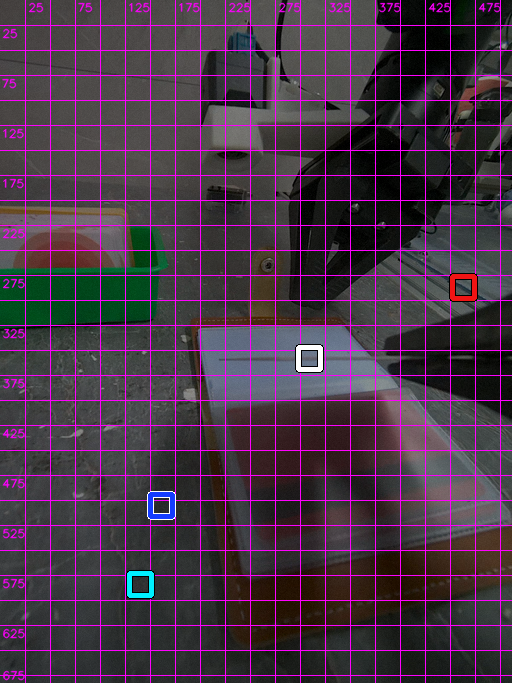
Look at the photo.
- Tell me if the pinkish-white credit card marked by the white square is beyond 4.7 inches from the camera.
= yes
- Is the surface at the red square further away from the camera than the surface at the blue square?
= yes
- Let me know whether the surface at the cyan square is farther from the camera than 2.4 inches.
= yes
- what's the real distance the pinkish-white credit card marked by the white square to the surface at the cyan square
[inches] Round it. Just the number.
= 5
